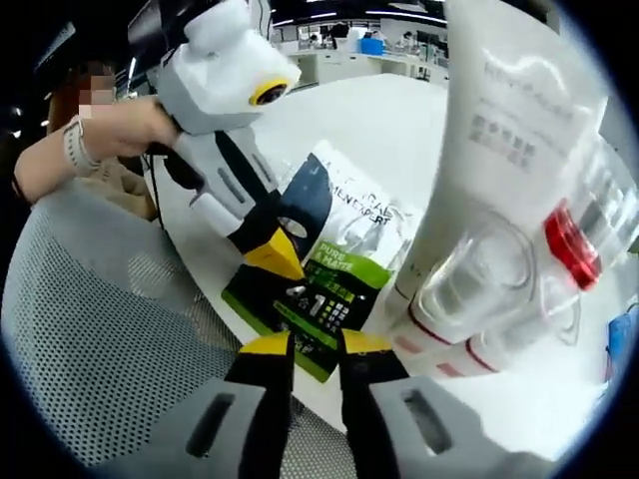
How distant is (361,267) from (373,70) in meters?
2.821

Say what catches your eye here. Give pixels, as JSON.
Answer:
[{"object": "grey mesh chair", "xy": [100, 329]}, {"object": "red band", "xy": [569, 244]}]

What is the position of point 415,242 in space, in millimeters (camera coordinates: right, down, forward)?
(48, 2, 96)

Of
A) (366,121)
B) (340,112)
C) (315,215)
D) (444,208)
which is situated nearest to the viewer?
(444,208)

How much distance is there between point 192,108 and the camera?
3.04 inches

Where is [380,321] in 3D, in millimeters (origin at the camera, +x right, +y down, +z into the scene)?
(47, 62, 143)

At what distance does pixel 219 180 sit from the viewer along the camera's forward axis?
0.362 ft

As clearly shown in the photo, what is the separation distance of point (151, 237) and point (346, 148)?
0.994ft

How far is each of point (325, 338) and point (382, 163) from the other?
230 millimetres

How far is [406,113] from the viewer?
39.0 centimetres

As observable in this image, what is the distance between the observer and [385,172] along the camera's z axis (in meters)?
0.252

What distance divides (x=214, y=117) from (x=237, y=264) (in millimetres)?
131

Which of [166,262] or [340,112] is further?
[340,112]

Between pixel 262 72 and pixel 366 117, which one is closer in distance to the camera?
pixel 262 72

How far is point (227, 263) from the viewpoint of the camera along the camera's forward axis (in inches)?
7.25

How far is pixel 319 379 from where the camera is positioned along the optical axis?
4.78 inches

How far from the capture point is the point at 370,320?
144 millimetres

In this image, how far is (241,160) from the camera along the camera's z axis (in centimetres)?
13.6
